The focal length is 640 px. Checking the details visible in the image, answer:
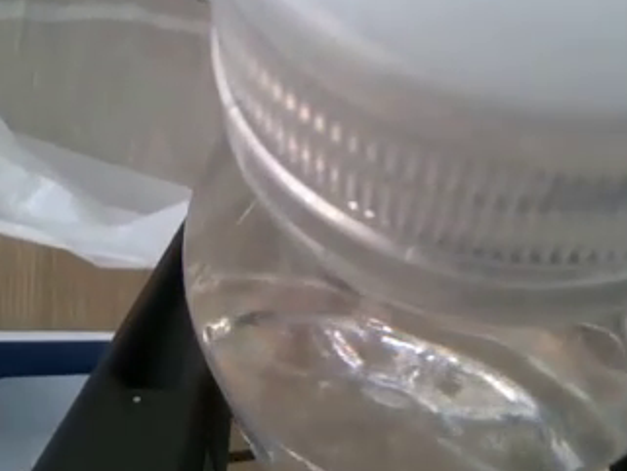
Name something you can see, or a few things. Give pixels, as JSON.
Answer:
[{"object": "jar", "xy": [442, 342]}]

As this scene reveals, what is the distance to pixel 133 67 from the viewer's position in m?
0.352

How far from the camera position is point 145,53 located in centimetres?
36.0

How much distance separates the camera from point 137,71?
13.87 inches

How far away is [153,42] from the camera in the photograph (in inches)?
14.47

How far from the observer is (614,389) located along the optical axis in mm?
73

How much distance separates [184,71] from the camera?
0.365 meters

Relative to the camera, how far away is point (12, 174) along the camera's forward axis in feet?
0.819
